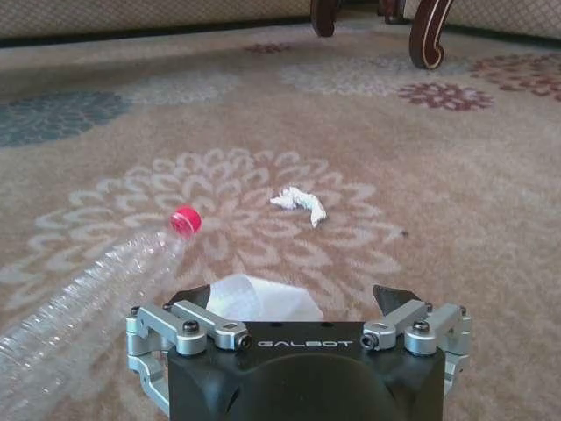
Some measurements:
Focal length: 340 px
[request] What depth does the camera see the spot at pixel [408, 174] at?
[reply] ~0.503 metres
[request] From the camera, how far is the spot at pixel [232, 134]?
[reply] ~0.647 metres
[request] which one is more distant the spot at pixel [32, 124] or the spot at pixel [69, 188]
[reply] the spot at pixel [32, 124]
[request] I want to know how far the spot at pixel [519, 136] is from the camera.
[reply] ~0.600 metres
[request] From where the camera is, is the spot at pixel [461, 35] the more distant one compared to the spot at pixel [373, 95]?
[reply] yep
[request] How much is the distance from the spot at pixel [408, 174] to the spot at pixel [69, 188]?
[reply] ~0.500 metres
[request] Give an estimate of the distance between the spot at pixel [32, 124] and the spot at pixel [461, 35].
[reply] ~1.597 metres
